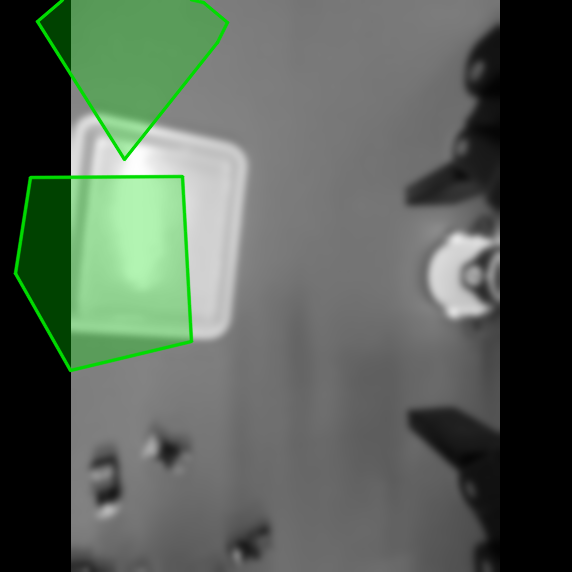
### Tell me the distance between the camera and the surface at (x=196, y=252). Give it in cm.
59.2 cm

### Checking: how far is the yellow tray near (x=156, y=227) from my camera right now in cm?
57.1 cm

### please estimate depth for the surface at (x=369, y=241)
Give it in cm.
69.4 cm

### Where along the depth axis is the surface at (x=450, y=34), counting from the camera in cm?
73.5 cm

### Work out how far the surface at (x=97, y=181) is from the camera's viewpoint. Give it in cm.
54.1 cm

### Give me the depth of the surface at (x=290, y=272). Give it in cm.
64.6 cm

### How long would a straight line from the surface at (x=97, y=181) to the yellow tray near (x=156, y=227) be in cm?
11.1 cm

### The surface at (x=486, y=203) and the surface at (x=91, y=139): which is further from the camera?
The surface at (x=486, y=203)

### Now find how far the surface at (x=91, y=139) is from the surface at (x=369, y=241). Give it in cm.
51.4 cm

